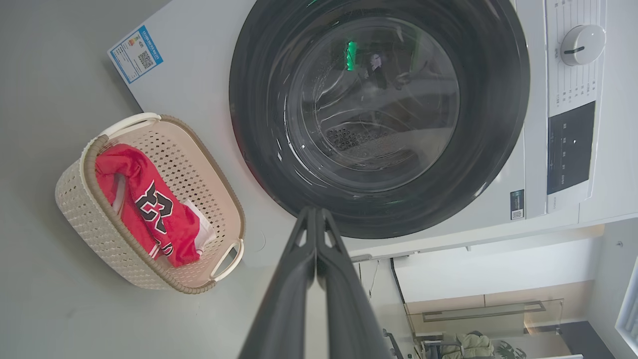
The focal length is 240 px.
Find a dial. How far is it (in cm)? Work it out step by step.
Pixel: (582, 45)
Opposite edges: (583, 25), (583, 65)
Size in pixels = 65 - 25 = 40 px
Physical size ≈ 5.3 cm
Distance = focal length * physical size / size in pixels = 240 * 5.3 / 40 = 31.8 cm
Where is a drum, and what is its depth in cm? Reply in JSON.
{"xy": [359, 141], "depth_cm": 48.0}
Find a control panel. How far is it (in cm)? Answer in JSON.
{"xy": [570, 146], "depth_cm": 37.7}
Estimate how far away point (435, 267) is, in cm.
288.9
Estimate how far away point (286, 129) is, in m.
0.46
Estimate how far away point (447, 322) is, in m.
3.08
